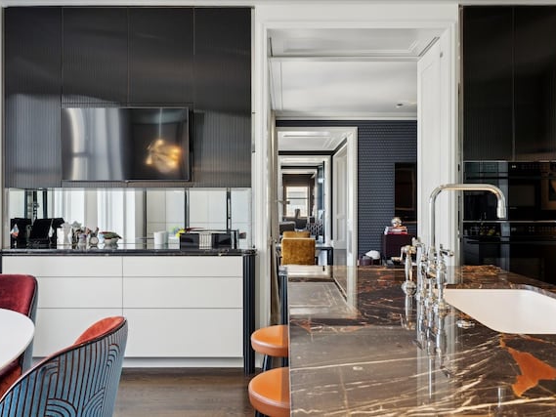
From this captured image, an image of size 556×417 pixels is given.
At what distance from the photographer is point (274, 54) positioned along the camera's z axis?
168 inches

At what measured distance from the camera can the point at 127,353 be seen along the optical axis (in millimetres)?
3389

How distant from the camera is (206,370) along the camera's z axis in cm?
343

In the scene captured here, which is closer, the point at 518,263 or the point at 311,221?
the point at 518,263

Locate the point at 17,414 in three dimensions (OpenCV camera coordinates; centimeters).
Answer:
(-59, 46, 110)

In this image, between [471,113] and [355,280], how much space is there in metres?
2.28

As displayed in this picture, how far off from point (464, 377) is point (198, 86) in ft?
10.8

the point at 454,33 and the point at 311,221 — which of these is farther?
the point at 311,221

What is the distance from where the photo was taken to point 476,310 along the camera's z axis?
175cm

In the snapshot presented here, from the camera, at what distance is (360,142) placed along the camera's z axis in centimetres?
756

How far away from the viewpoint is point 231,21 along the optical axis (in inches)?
145

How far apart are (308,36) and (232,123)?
3.04 ft

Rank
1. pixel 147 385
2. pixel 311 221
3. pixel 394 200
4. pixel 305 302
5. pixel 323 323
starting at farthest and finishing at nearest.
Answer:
pixel 311 221
pixel 394 200
pixel 147 385
pixel 305 302
pixel 323 323

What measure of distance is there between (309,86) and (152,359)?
3.77 meters

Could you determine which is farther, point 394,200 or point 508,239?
point 394,200

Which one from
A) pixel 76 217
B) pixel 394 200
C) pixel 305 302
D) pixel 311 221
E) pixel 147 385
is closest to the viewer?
pixel 305 302

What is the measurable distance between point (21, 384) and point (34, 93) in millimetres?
3180

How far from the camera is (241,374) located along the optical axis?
3372 millimetres

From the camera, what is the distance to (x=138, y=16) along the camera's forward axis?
3696 mm

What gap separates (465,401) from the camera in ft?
2.33

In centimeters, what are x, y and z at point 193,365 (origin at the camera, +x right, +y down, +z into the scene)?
(-60, 113, 349)

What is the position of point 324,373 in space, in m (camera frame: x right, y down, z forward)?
(0.08, 0.28, 0.83)

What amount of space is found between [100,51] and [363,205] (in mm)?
4867
